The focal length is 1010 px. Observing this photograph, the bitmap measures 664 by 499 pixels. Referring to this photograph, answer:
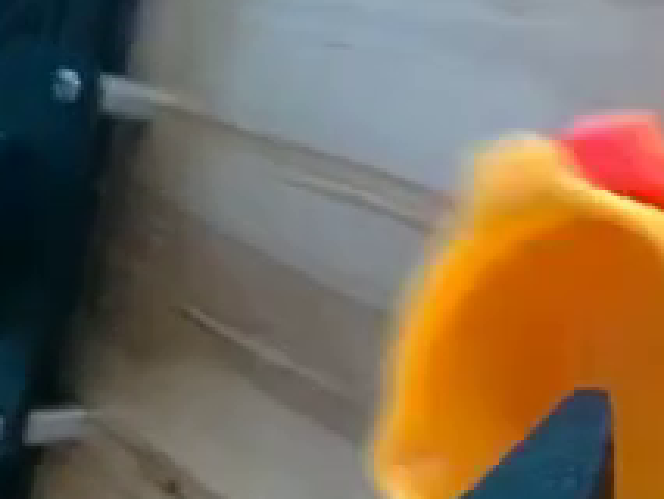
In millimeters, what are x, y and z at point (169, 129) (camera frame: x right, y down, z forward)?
(-47, -37, 334)

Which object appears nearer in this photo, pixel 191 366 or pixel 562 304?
pixel 562 304

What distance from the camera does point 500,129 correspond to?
0.235 m

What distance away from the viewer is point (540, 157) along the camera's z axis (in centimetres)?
14.6

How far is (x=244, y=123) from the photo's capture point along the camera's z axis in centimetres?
30.6

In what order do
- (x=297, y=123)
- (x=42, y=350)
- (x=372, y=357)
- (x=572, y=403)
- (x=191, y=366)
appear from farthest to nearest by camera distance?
(x=42, y=350)
(x=191, y=366)
(x=297, y=123)
(x=372, y=357)
(x=572, y=403)

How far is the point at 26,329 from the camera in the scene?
1.123ft

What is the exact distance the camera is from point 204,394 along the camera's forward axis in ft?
1.018

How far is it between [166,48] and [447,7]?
0.118m

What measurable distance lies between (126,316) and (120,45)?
0.287ft

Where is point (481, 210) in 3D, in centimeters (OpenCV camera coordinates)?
(2.3, -0.6, 15.6)

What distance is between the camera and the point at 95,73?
1.079 ft

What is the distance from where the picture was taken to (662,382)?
149 millimetres

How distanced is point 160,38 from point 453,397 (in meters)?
0.211

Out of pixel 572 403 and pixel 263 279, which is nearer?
pixel 572 403

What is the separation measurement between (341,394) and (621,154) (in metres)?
0.140

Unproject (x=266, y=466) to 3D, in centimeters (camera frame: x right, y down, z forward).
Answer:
(-1.6, 5.9, 28.7)

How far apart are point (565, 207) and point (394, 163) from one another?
0.392 ft

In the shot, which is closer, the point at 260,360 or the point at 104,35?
the point at 260,360

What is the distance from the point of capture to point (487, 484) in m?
0.079

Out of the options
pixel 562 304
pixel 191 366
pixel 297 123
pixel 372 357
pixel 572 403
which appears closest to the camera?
pixel 572 403

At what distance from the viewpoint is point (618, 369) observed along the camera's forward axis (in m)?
0.154
